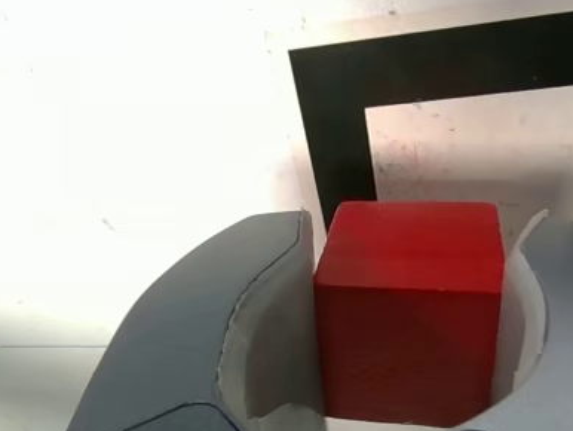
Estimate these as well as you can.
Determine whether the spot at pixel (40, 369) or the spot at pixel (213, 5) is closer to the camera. That would be the spot at pixel (213, 5).
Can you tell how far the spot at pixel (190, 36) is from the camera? Its depth is about 16.2 cm.
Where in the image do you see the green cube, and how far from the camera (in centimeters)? This image doesn't seem to have a green cube in it.
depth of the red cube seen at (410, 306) Around 10.9 cm.
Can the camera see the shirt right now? No
